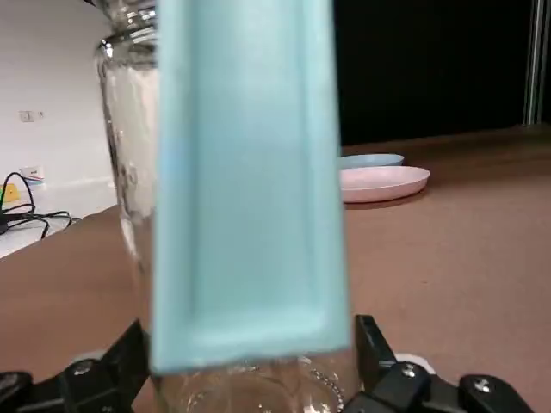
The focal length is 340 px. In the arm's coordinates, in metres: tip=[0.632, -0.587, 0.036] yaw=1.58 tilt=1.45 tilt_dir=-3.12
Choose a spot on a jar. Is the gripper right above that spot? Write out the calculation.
Jar: pixel (305, 383)
Going straight down, the gripper lands at: (270, 382)
Offset right in the picture ≈ 0.018 m
Offset up in the picture ≈ -0.036 m
Picture right, in the arm's axes = (cos(yaw), sin(yaw)) = (cos(1.58), sin(1.58)) = (-0.009, 1.000)
Picture up, in the arm's axes = (-sin(yaw), cos(yaw)) = (-1.000, -0.009)
Move = offset right · picture right + offset up · picture up = 0.018 · (-0.009, 1.000) + (-0.036) · (-1.000, -0.009) = (0.036, 0.018) m
Target = tip + move = (0.632, -0.587) + (0.036, 0.018) = (0.668, -0.569) m
Distance to move = √(0.036² + 0.018²) = 0.040 m
Lined up (within 0.02 m)? 0.040 ≥ 0.02, so no
